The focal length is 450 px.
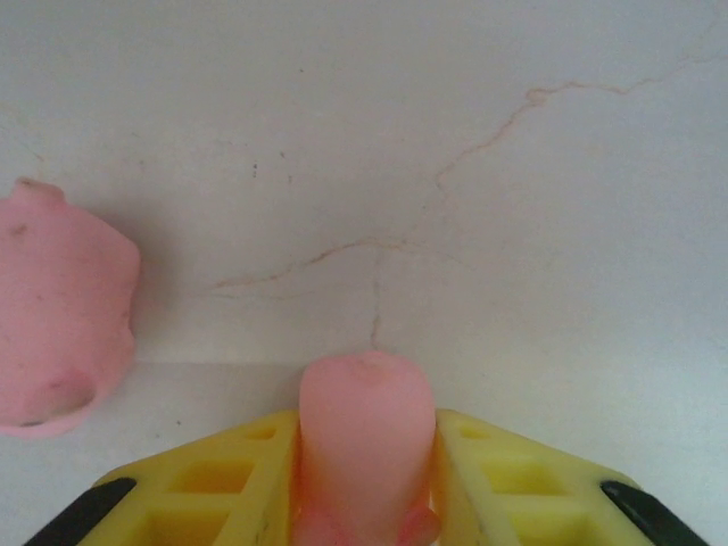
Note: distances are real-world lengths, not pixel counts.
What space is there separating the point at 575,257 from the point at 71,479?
0.415 ft

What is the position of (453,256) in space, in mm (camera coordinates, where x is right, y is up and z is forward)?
(21, 4, 102)

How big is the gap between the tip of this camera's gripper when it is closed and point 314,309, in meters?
0.029

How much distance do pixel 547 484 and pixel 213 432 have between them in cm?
7.1

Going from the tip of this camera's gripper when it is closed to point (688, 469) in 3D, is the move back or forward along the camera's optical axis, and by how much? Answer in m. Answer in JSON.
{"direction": "forward", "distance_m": 0.018}

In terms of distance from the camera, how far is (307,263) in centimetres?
10.0

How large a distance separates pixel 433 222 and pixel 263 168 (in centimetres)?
3.9

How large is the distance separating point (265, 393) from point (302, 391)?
0.056 feet

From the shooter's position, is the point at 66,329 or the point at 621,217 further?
the point at 621,217

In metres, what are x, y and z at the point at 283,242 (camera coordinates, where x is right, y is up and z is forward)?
(-0.017, 0.007, 0.099)

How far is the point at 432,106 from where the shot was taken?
98 mm

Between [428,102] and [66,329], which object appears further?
[428,102]

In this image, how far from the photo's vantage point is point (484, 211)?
101mm

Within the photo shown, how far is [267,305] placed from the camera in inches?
3.93

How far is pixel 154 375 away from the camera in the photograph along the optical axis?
0.100 metres

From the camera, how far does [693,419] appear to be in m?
0.110

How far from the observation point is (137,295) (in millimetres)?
98

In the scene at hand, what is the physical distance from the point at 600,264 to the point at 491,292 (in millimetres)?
27

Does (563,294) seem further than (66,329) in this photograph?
Yes

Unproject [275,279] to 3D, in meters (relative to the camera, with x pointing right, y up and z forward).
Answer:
(-0.019, -0.001, 0.099)

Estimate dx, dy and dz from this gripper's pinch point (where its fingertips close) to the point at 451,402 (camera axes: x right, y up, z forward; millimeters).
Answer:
(20, 3, 11)

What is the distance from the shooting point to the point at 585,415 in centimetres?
10.8

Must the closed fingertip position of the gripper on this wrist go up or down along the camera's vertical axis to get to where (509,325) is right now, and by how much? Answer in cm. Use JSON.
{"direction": "up", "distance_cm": 2.1}

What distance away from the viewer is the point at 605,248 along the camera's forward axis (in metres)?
0.104
